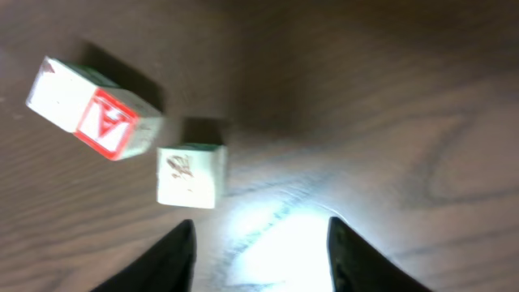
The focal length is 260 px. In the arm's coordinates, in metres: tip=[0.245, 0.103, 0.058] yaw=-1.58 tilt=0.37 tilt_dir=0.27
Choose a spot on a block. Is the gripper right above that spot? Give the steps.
Block: at (191, 169)
Where the gripper would land: (269, 192)
Error right in the image: about -0.039 m
Error up in the image: about 0.019 m
Image right, in the arm's axes = (cos(yaw), sin(yaw)) = (cos(-1.58), sin(-1.58)) = (-0.009, -1.000)
Image up, in the arm's axes = (-sin(yaw), cos(yaw)) = (1.000, -0.009)
Move = error right * image right + error up * image up = -0.039 * (-0.009, -1.000) + 0.019 * (1.000, -0.009) = (0.019, 0.039) m
Target = tip + move = (0.245, 0.103) + (0.019, 0.039) = (0.264, 0.142) m
Length of the move = sqrt(0.019^2 + 0.039^2) = 0.043 m
Lined up (within 0.02 m)? 0.043 >= 0.02, so no
